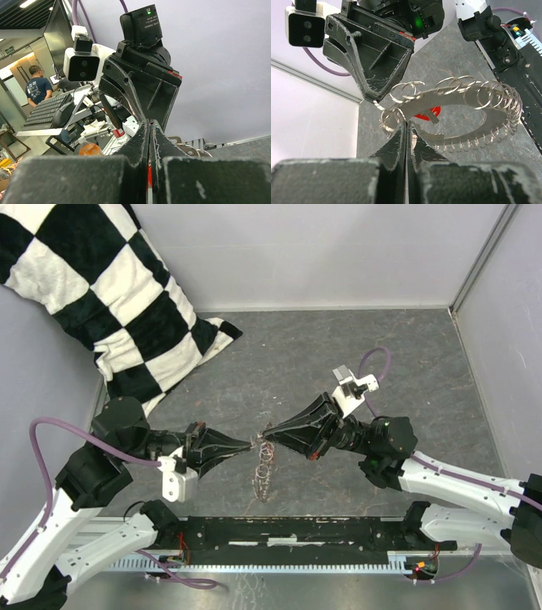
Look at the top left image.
Find the distance between the keyboard near <47, 111> and the spot at <214, 41>.
Answer:
Roughly 66.3 cm.
Distance, the spot at <119, 191> to the spot at <165, 19>?
Answer:
Approximately 70.3 cm.
I want to know how far the keyboard near <47, 111> is from the camera.
Answer:
Looks like 71.7 cm.
